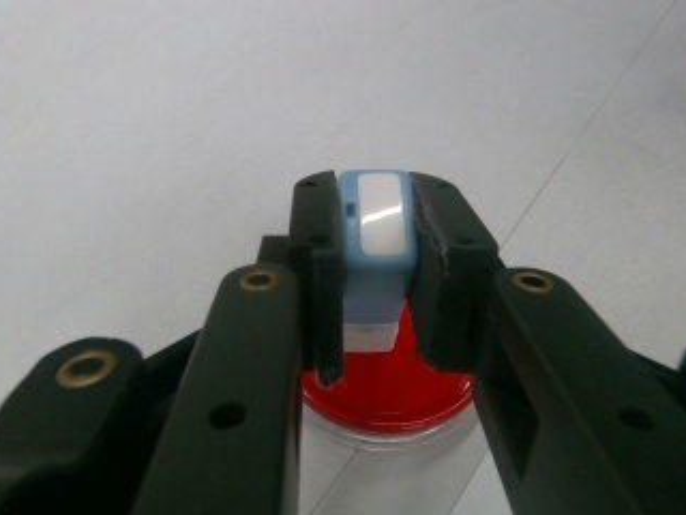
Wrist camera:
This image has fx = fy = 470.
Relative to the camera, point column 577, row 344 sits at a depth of 6.5 cm.
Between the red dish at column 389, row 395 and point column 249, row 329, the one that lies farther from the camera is the red dish at column 389, row 395.
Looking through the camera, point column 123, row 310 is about 16.0 cm away.
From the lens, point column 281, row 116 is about 21.5 cm away.
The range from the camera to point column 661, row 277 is 17.8 cm.
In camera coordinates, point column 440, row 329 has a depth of 8.9 cm.
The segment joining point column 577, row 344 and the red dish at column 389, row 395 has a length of 8.0 cm.
